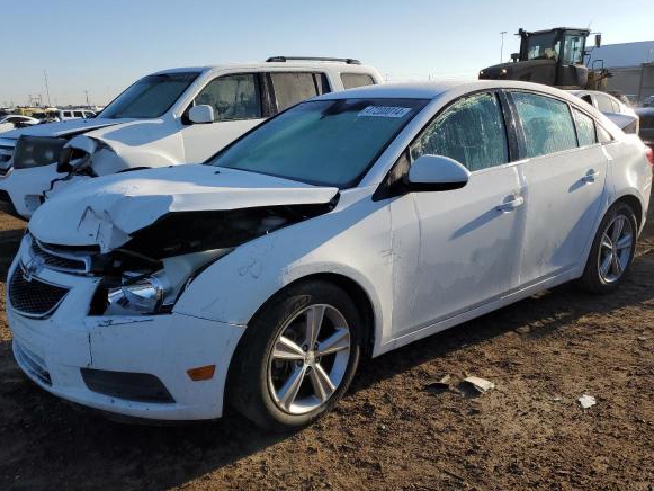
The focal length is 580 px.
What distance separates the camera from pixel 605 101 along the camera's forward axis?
11.2m

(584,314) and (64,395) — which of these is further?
(584,314)

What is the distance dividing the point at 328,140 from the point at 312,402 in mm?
1609

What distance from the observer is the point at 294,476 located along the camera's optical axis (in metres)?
2.63

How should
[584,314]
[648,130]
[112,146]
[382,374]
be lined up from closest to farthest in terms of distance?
[382,374], [584,314], [112,146], [648,130]

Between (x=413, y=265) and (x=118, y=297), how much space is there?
1553 mm

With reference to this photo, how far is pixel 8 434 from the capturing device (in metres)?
2.97

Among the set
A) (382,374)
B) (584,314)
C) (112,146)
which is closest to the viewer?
(382,374)

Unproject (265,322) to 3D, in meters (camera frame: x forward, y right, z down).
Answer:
(2.66, -0.28, 0.35)

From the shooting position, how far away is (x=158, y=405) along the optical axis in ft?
8.44

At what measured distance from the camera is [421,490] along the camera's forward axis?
2.54m

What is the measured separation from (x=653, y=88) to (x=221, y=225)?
53.3 meters

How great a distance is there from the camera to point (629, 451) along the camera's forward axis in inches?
110

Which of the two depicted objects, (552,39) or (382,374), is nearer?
(382,374)

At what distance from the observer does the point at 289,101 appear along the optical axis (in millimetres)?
7216

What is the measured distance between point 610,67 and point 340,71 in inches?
2436

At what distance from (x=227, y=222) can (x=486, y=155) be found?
180 cm

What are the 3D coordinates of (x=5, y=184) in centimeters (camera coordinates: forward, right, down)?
(616, -343, -65)

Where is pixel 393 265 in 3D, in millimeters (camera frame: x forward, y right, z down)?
(3135, 357, 106)

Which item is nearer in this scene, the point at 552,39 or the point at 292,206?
the point at 292,206

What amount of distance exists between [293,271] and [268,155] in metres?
1.32

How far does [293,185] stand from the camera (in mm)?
3189

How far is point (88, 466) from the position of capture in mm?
2703
